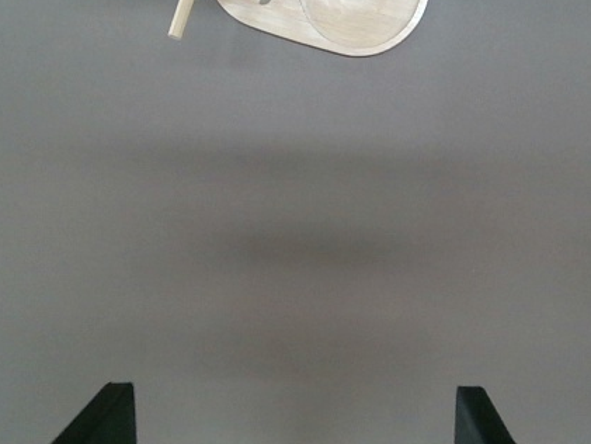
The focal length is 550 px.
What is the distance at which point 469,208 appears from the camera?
0.571 m

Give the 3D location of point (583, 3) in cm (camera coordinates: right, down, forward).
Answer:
(28.1, -21.3, 50.0)

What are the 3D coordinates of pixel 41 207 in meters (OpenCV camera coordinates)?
(-0.269, -0.017, 0.596)

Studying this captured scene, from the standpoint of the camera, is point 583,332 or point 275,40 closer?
point 275,40

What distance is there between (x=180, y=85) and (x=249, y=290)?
0.761ft

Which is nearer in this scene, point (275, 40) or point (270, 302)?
point (275, 40)

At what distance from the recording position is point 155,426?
2.219ft

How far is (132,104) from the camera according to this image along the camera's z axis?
0.556 m

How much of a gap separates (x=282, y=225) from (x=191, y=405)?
0.251 meters

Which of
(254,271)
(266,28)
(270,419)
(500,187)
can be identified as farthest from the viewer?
(270,419)

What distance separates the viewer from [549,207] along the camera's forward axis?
566 millimetres

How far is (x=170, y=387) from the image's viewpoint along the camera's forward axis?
2.160 feet

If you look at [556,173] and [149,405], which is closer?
[556,173]

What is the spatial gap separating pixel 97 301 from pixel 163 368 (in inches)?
4.27

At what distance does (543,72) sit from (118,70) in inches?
16.78

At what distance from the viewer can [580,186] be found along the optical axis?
1.827 ft

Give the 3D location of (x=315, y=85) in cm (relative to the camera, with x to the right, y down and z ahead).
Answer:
(2.0, -13.8, 53.9)

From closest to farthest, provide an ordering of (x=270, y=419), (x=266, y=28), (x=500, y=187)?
(x=266, y=28) → (x=500, y=187) → (x=270, y=419)

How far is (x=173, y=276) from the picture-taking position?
0.613 m

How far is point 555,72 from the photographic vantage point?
1.712ft

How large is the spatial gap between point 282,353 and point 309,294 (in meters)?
0.081

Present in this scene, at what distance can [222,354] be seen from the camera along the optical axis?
64.2cm

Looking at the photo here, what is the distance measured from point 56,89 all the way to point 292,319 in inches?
13.64
